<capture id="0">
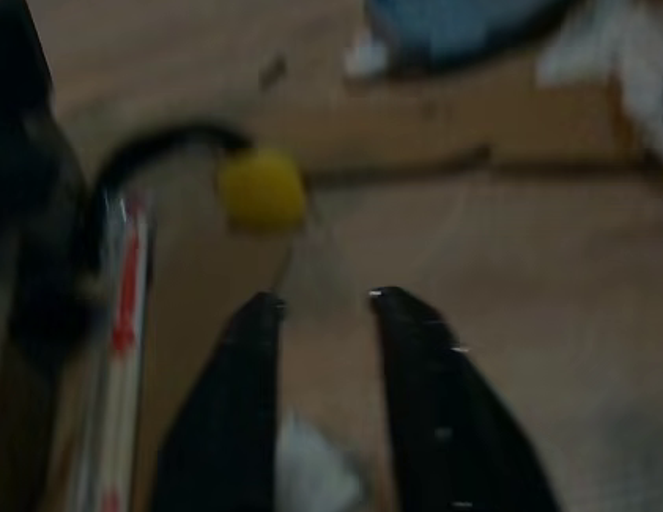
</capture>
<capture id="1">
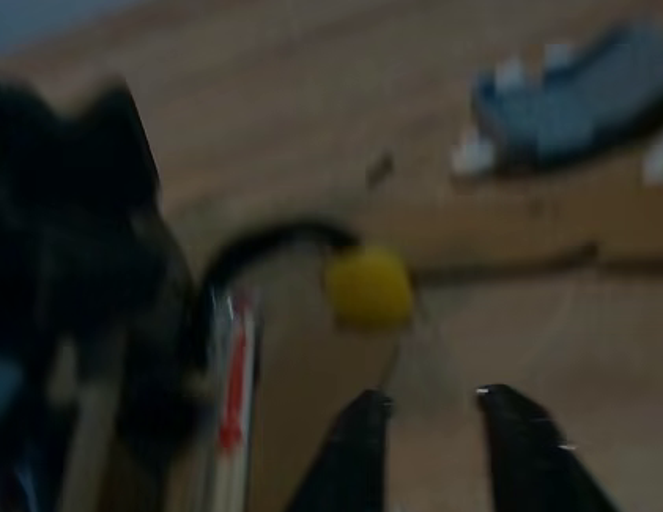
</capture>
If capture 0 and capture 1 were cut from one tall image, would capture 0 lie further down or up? Down
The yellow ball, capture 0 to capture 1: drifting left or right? Right
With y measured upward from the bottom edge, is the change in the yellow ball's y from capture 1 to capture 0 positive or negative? Positive
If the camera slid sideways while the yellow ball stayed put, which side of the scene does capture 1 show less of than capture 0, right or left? Right
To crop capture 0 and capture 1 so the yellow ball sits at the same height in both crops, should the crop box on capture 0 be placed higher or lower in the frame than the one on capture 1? Higher
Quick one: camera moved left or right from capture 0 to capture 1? Left
